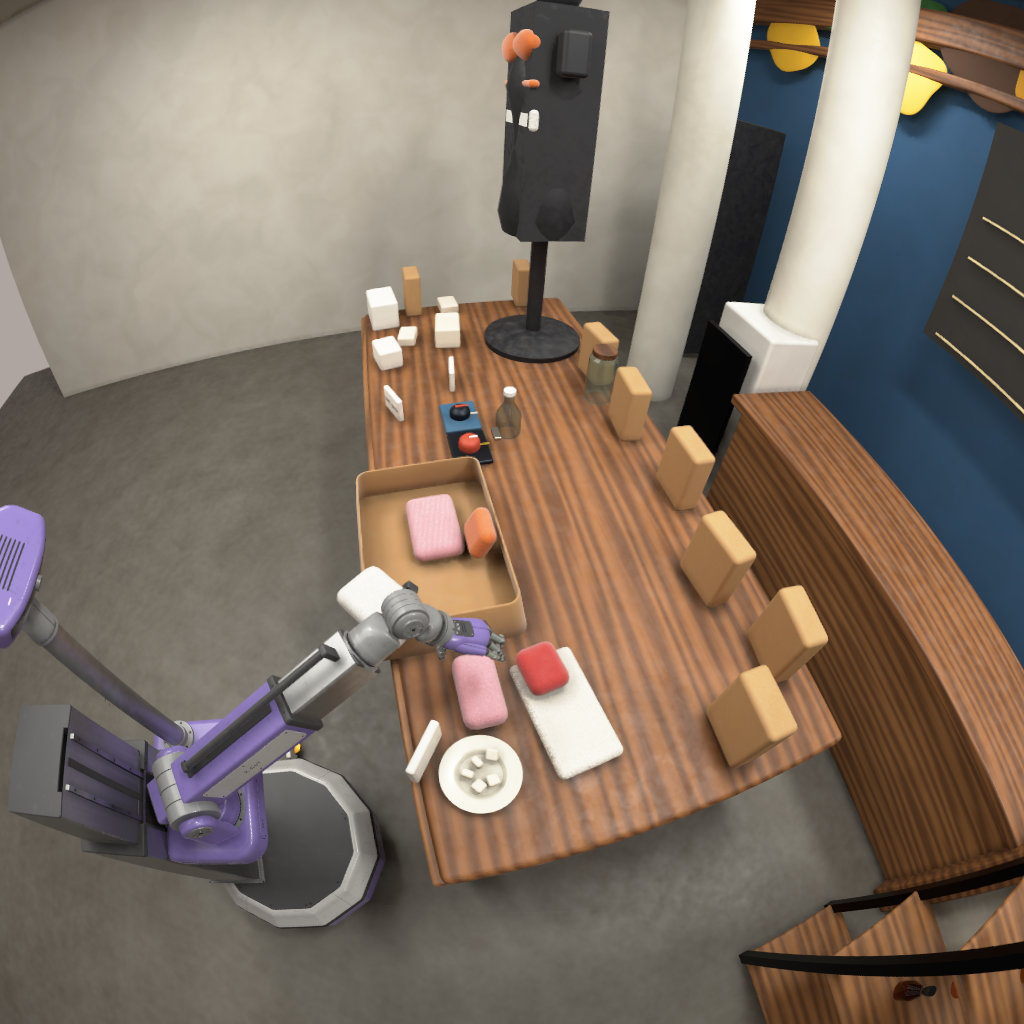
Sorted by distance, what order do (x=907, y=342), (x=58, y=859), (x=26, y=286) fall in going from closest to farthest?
(x=58, y=859), (x=907, y=342), (x=26, y=286)

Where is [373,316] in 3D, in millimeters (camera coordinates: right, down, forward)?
(-645, -911, 2196)

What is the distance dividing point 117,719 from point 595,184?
4603 mm

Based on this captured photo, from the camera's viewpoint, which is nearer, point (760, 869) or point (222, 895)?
point (222, 895)

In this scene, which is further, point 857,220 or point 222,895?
point 857,220

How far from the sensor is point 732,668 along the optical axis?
118.9cm

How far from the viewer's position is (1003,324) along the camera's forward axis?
140.4 cm

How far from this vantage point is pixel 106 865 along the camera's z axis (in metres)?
1.213

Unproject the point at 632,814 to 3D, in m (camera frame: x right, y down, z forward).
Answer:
(0.259, 0.651, 0.943)

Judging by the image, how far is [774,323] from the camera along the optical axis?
2076mm

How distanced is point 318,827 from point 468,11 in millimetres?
4426

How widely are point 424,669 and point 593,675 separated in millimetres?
405

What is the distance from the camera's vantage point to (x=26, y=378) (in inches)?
140.91

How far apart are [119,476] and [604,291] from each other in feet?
13.471

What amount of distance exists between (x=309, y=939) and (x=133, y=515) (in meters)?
2.446

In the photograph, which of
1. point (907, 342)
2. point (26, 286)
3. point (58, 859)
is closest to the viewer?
point (58, 859)

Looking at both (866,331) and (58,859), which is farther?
(866,331)

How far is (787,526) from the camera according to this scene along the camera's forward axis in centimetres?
195.0

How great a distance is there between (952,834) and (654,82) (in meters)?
4.761

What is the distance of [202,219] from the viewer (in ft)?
9.166

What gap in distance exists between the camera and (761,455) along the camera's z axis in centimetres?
205.3

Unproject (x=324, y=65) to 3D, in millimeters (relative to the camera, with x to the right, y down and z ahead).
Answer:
(-1234, -2938, 2275)

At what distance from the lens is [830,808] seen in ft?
5.150
